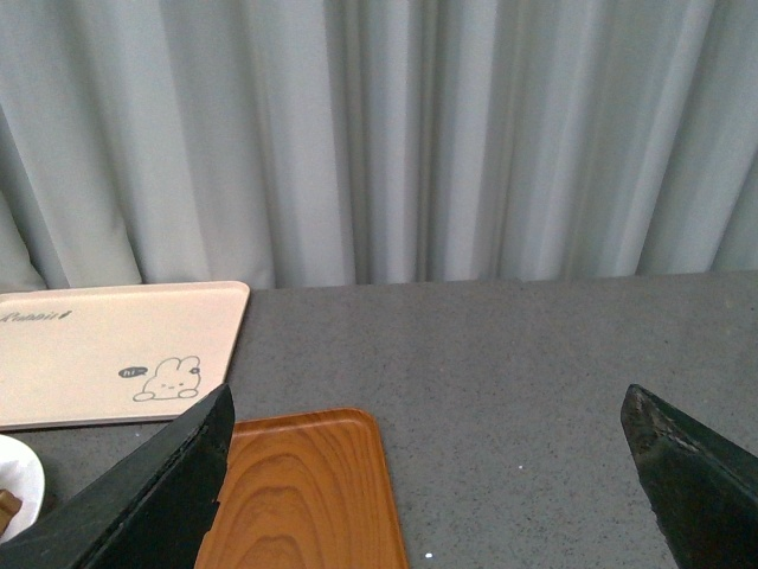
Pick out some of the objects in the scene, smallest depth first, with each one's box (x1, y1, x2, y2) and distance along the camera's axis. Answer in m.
- white plate: [0, 435, 45, 543], 0.395 m
- brown wooden cutting board: [195, 409, 407, 569], 0.404 m
- beige cutting board: [0, 282, 250, 430], 0.578 m
- gray curtain: [0, 0, 758, 290], 0.613 m

